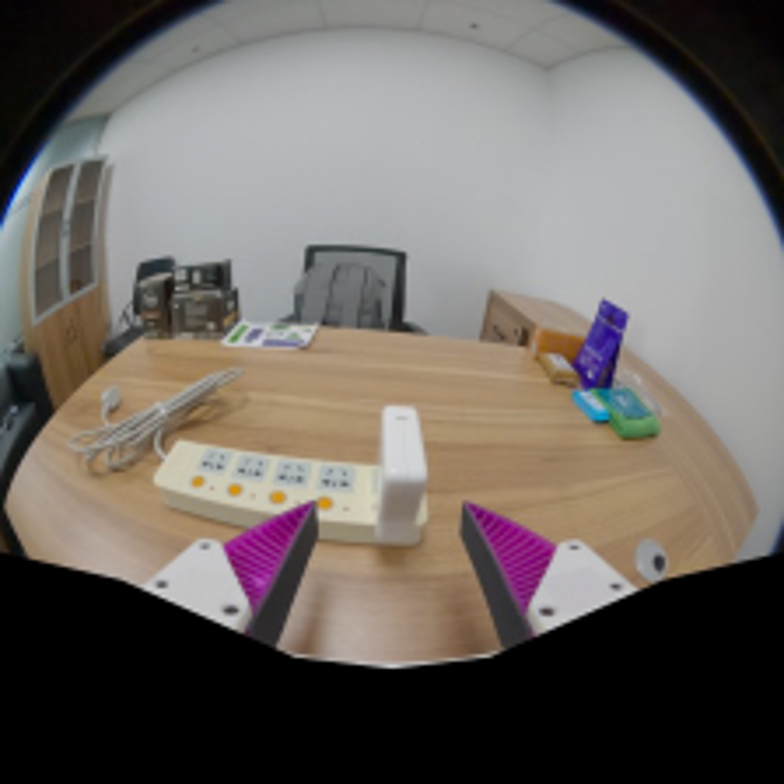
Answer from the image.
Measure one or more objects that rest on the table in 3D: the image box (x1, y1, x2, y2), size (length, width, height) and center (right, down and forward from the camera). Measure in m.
- white power strip: [154, 406, 427, 546]; [0.250, 0.080, 0.115]; [-0.100, 0.067, 0.232] m

